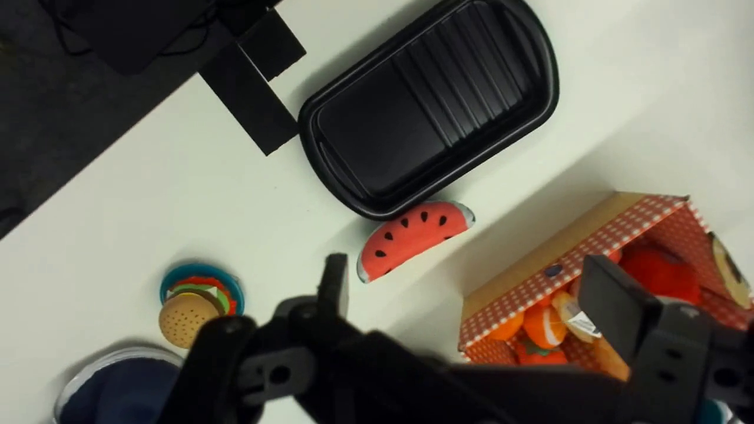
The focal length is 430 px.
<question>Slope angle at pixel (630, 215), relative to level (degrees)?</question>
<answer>79°.</answer>
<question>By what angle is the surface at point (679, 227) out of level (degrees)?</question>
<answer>77°.</answer>
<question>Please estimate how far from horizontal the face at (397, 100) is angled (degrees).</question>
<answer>2°.</answer>
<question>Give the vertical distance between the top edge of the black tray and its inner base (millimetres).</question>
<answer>27 millimeters.</answer>
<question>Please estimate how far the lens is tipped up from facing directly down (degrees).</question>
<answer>21°.</answer>
